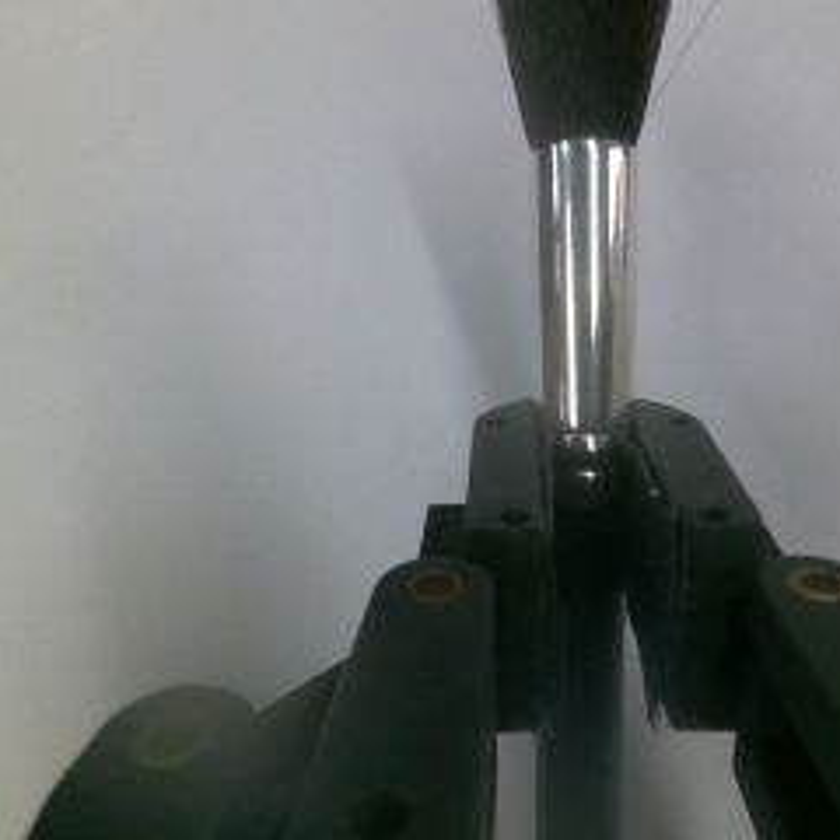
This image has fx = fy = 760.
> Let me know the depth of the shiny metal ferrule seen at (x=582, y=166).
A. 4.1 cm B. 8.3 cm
B.
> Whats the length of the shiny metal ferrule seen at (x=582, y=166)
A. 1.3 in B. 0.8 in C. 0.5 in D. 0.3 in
A.
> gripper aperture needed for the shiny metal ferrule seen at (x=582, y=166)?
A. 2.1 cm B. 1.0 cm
B.
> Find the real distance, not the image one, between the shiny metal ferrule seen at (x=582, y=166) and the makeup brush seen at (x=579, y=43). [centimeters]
1.2 cm
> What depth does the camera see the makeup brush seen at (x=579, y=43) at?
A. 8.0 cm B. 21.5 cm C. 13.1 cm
A.
